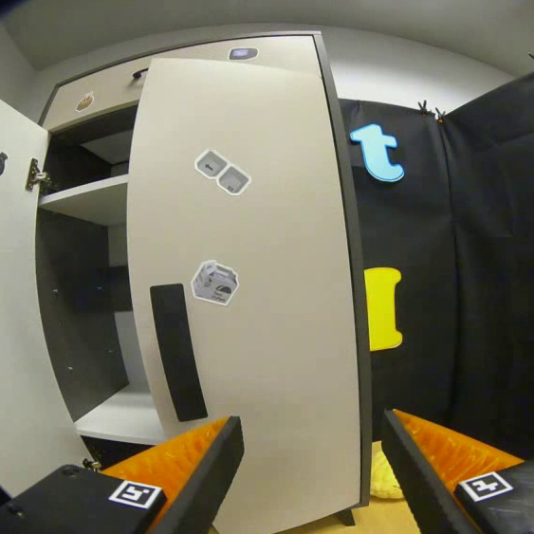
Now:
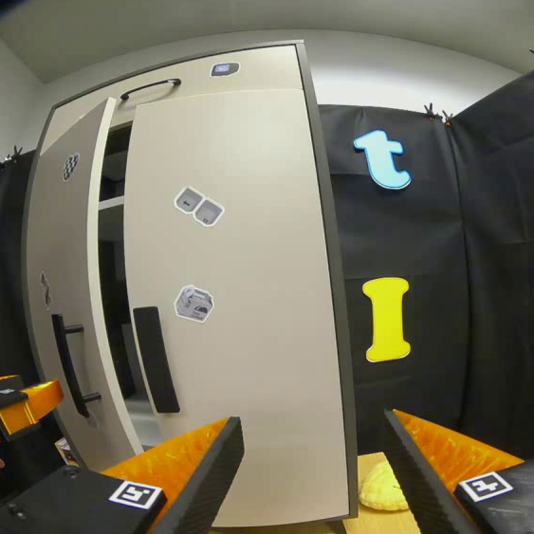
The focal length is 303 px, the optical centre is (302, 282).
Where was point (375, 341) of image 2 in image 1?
[369, 331]
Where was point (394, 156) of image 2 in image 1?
[388, 149]
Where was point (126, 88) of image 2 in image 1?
[137, 67]
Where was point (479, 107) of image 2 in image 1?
[472, 106]
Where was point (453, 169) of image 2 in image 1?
[445, 164]
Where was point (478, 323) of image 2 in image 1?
[467, 316]
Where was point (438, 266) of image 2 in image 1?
[429, 257]
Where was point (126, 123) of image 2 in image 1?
[132, 102]
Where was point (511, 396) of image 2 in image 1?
[500, 387]
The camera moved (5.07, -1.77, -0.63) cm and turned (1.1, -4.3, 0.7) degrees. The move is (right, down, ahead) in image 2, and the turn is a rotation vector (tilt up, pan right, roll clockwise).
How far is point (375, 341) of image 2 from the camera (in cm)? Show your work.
Match in image 1: (369, 331)
Lens distortion: too large to triangulate
Estimated depth ≈ 101.3 cm
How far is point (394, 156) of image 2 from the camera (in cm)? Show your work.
Match in image 1: (388, 149)
Lens distortion: too large to triangulate
Estimated depth ≈ 99.2 cm
